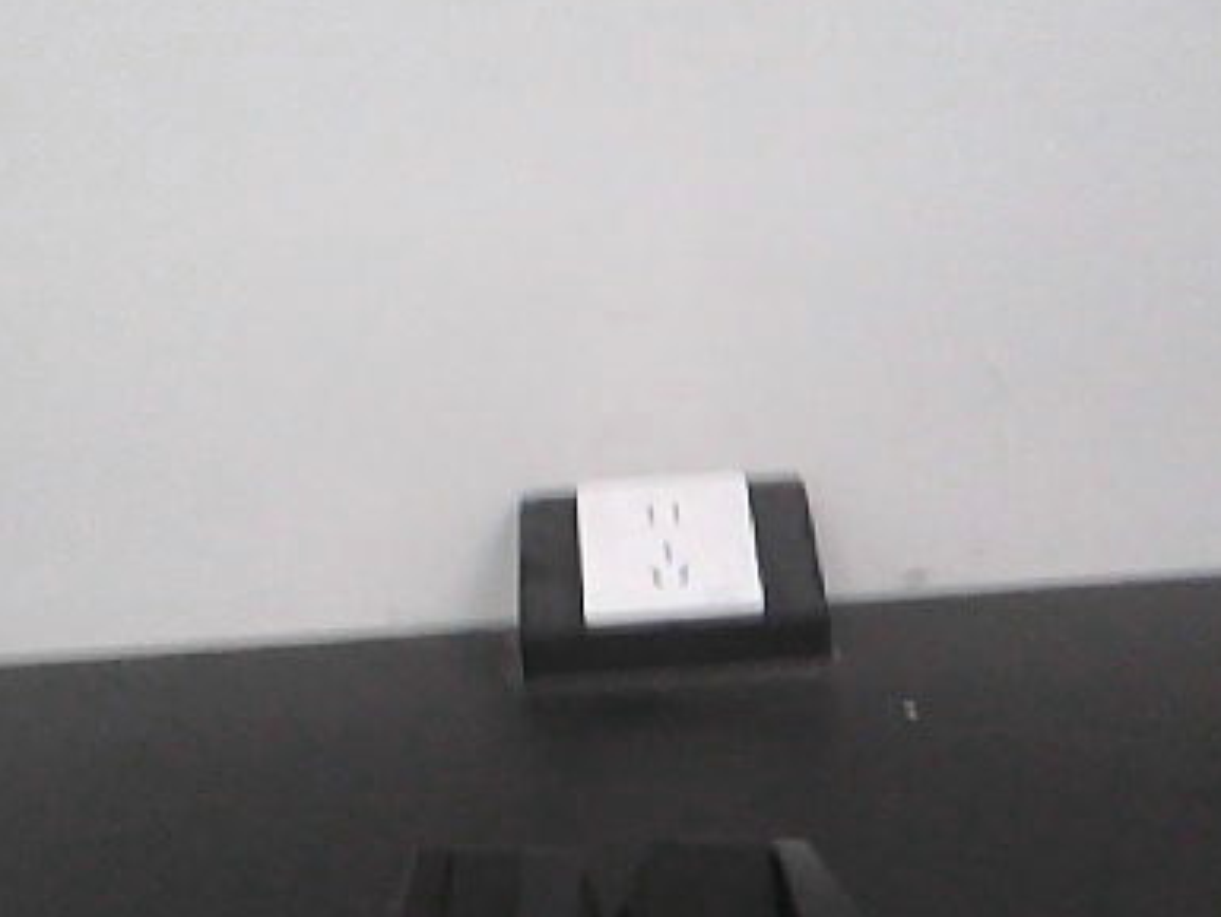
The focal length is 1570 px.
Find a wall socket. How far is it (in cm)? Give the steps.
Pixel: (670, 540)
Endpoints: (582, 556), (756, 543)
Apparent size = √((756 − 582)² + (556 − 543)²) = 174 px
Real size ≈ 8.3 cm
Depth = focal length × real size ÷ apparent size = 1570 × 8.3 ÷ 174 = 74.9 cm
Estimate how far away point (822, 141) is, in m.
0.761
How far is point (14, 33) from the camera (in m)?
0.743
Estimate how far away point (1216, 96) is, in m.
0.756
